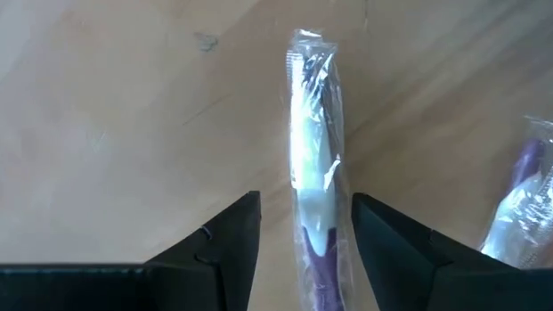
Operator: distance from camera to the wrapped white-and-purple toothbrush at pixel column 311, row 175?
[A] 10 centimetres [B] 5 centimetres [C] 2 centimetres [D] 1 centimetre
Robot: [A]
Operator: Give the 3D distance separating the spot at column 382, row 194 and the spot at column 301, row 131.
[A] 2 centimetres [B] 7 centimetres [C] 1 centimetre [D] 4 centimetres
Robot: [D]
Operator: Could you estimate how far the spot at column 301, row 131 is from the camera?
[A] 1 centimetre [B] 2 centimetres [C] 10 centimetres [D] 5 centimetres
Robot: [C]
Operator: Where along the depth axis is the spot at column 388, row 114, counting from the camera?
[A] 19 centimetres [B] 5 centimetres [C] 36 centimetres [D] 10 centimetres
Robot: [D]
